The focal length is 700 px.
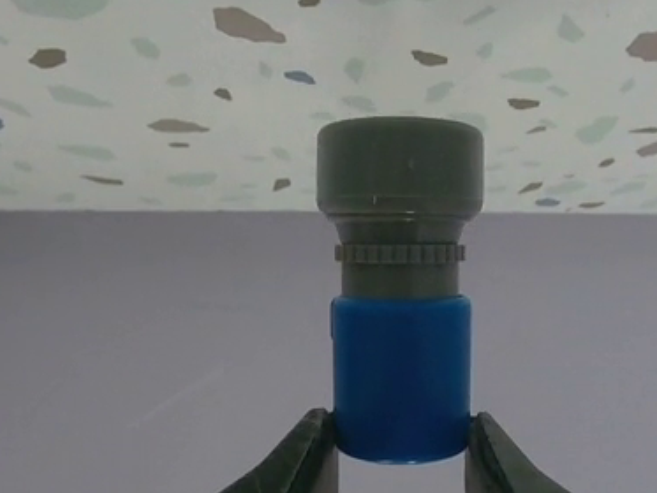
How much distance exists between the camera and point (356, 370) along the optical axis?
0.121m

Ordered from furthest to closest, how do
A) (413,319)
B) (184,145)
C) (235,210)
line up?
(235,210) → (184,145) → (413,319)

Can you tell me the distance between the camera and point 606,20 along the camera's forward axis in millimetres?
191

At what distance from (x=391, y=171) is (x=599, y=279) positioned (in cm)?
35.6

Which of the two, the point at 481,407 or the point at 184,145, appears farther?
the point at 481,407

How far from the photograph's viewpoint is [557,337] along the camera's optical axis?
425 mm

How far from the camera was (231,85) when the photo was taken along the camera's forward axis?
236 mm

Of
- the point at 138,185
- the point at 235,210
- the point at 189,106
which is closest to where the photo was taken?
the point at 189,106

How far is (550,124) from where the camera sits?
0.270m

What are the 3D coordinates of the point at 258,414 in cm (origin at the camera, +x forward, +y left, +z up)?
(40.4, 4.0, -9.8)

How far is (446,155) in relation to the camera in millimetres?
121

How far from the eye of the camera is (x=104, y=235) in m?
0.414

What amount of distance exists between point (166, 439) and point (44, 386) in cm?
7.3

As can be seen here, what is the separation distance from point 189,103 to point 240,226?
0.174 m

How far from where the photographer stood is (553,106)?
252mm

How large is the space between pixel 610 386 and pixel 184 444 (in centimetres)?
26.4

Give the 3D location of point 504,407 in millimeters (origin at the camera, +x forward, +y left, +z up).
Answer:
(415, -109, -100)

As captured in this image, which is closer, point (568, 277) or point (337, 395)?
point (337, 395)

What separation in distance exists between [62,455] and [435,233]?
33.9cm

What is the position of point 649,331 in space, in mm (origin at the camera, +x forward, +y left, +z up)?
(431, -209, -55)

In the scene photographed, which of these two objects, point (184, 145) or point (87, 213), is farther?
point (87, 213)

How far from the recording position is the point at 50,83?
0.235m

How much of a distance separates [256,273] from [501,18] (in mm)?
254
